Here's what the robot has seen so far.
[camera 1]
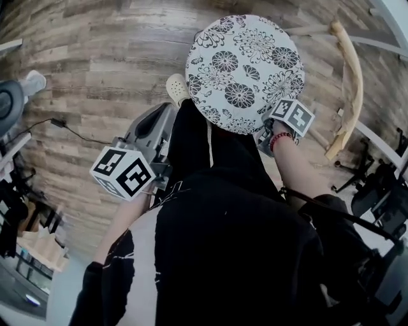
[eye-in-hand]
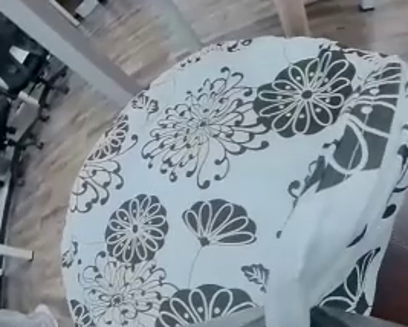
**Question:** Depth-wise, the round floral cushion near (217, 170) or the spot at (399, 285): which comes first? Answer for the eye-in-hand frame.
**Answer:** spot at (399, 285)

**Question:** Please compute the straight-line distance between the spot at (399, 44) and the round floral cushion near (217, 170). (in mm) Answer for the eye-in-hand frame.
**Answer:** 893

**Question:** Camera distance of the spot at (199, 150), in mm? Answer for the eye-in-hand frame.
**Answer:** 209

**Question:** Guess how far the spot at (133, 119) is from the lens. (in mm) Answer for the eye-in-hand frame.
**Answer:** 270

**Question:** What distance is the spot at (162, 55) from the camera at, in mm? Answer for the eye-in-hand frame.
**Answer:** 1404

